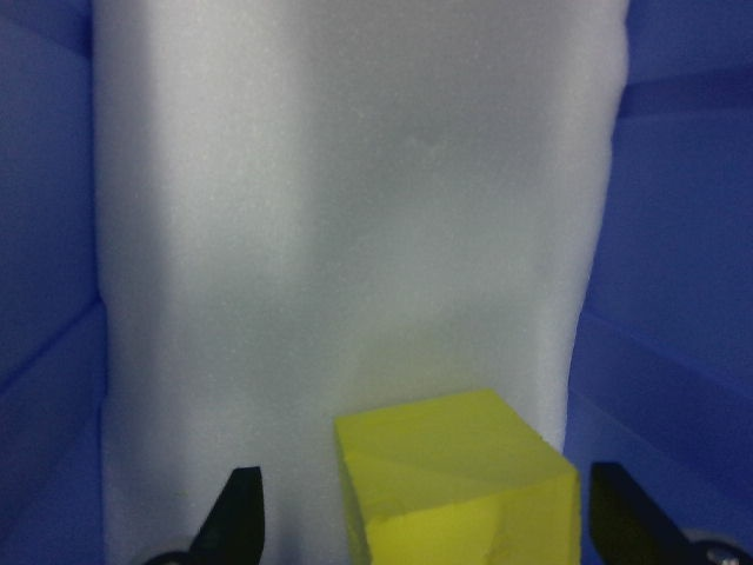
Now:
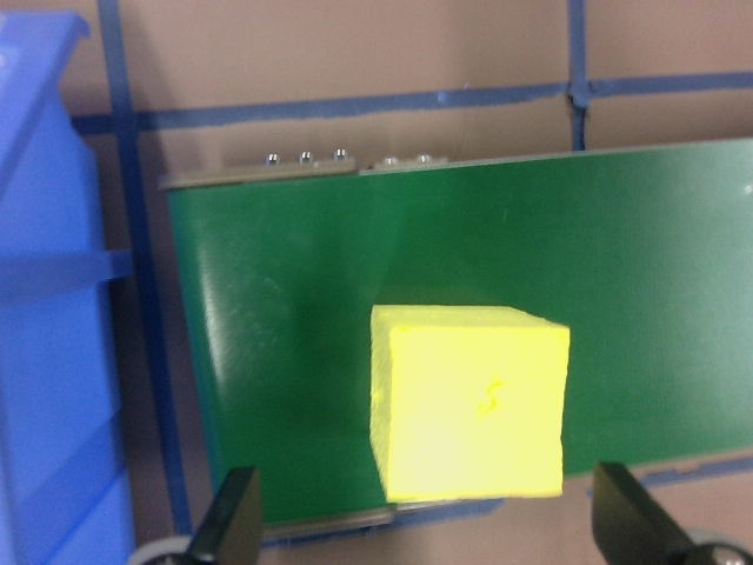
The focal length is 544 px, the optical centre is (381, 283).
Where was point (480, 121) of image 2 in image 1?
out of view
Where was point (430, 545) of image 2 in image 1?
out of view
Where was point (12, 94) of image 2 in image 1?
out of view
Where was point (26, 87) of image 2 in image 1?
out of view
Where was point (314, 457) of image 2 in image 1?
out of view
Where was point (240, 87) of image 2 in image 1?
out of view
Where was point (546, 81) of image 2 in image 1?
out of view
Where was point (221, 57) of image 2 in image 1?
out of view
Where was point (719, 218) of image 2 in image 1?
out of view
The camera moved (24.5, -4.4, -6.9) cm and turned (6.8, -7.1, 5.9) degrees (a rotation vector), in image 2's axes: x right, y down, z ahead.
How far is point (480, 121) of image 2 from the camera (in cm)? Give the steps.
Match in image 1: out of view, so can't triangulate
Estimated depth ≈ 30.4 cm
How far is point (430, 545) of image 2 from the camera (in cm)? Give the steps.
Match in image 1: out of view, so can't triangulate
Estimated depth ≈ 32.9 cm
